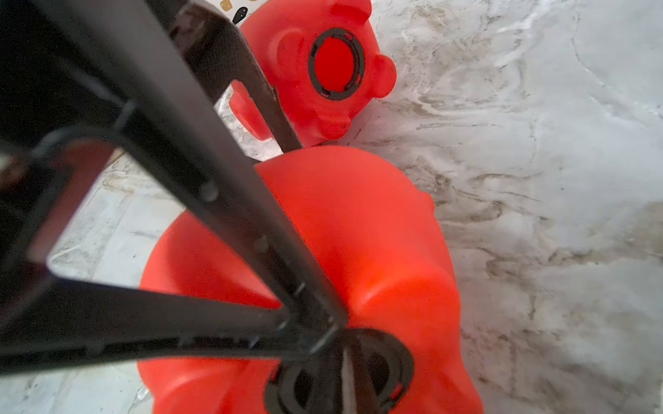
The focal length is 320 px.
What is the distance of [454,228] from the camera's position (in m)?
0.18

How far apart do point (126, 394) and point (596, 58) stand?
364 mm

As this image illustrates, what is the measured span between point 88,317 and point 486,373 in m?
0.14

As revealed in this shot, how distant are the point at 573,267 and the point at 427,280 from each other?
0.378 feet

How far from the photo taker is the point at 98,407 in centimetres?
20.7

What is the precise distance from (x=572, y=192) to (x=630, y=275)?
4.4 centimetres

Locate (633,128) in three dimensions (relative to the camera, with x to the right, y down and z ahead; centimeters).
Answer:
(16.9, -4.1, 16.8)

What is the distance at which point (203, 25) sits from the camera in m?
0.11

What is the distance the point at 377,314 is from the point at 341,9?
0.18 m

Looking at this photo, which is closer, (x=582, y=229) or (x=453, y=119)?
(x=582, y=229)

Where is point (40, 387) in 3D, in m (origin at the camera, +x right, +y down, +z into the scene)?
(-0.200, 0.115, 0.236)

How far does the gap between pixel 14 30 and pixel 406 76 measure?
277 millimetres

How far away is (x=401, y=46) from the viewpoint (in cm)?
30.0

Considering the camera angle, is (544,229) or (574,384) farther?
(544,229)

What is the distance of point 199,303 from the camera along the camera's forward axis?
0.07 meters

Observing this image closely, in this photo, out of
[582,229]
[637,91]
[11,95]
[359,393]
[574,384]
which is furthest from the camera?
[637,91]

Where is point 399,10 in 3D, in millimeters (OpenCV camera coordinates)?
(79, -213, 346)

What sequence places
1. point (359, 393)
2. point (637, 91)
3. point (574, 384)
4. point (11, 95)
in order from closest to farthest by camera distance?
point (11, 95) < point (359, 393) < point (574, 384) < point (637, 91)

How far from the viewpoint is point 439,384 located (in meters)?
0.10

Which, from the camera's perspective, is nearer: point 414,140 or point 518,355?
point 518,355

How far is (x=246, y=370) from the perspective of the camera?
3.22 inches

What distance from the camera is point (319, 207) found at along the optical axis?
95mm

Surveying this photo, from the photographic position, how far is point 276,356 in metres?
0.08
